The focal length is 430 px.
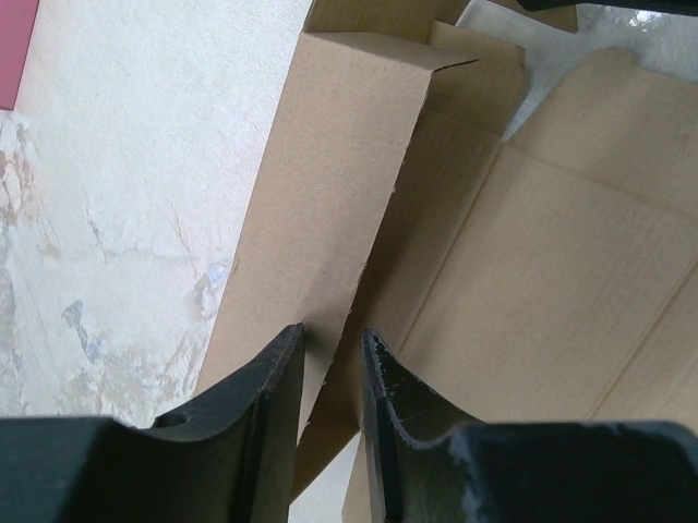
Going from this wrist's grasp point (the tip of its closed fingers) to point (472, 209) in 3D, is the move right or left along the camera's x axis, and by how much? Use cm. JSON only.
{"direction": "right", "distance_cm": 6.4}

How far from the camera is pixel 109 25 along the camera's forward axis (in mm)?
308

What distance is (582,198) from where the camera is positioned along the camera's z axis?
18.2 centimetres

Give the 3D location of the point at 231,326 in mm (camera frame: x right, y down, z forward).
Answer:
(-46, 23, 156)

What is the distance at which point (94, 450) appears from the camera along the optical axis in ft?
0.110

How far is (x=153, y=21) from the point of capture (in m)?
0.288

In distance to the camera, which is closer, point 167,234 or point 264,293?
point 264,293

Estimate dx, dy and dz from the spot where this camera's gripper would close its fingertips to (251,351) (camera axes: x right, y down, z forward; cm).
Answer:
(-3.0, 0.7, 0.5)

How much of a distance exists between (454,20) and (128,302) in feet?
0.969

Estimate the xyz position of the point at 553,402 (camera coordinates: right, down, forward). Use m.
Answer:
(0.091, 0.063, 0.194)

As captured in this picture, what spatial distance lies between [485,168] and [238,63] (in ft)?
0.545

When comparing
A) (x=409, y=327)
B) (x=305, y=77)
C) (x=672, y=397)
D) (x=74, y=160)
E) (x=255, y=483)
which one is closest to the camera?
(x=255, y=483)

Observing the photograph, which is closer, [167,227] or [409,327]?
[409,327]

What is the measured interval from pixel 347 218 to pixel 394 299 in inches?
4.10

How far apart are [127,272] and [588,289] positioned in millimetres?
311

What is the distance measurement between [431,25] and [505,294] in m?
0.129

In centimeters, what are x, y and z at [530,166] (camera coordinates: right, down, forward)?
(7.8, -4.4, 19.0)

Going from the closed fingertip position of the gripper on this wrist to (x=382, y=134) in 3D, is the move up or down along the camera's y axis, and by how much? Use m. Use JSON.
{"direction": "up", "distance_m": 0.062}

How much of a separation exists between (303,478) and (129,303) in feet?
0.716

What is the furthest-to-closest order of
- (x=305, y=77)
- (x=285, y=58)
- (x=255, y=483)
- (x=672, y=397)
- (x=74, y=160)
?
(x=74, y=160) → (x=285, y=58) → (x=672, y=397) → (x=305, y=77) → (x=255, y=483)

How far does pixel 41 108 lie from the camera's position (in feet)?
1.164

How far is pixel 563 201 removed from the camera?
7.28 inches

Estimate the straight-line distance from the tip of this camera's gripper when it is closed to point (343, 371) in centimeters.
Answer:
9.1

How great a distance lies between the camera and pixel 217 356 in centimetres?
16.1

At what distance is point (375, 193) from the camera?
0.124m

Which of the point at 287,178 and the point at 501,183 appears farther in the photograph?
the point at 501,183

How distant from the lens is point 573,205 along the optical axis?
0.602 ft
